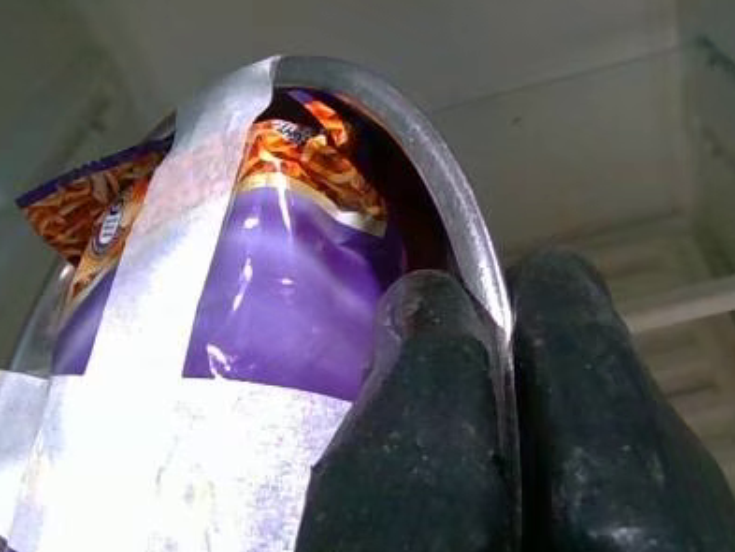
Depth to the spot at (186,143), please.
Approx. 13.7 cm
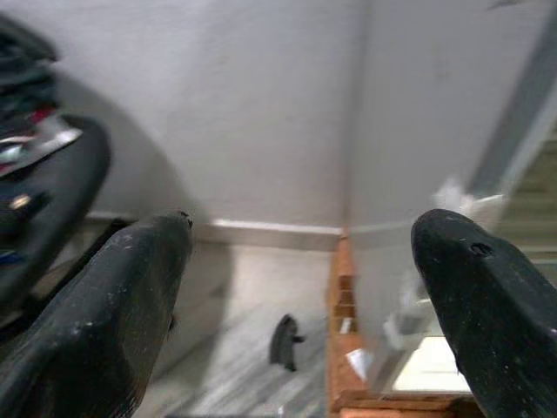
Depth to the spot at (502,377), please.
Approx. 6.5 cm
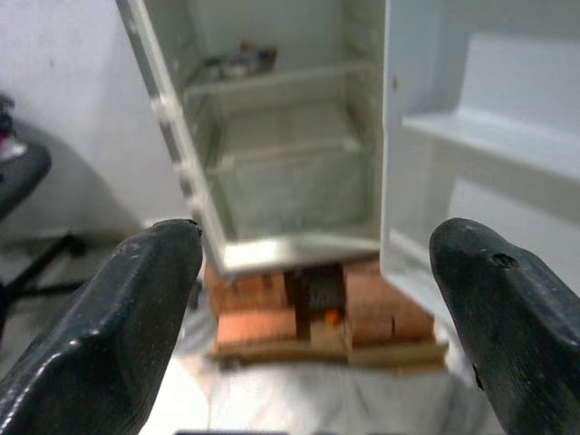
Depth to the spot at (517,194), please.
Approx. 47.7 cm
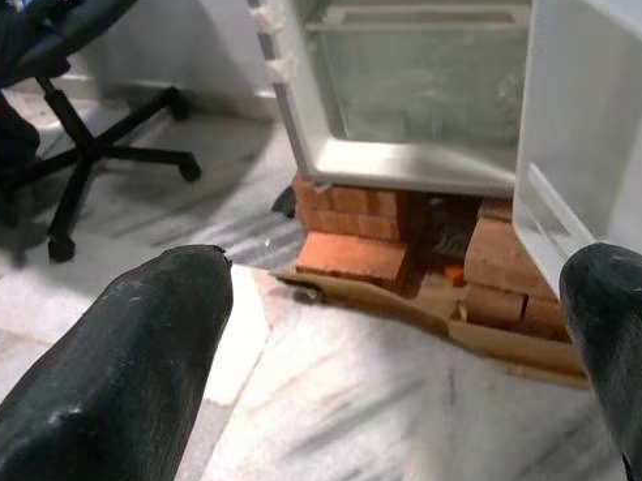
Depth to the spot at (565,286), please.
Approx. 9.5 cm
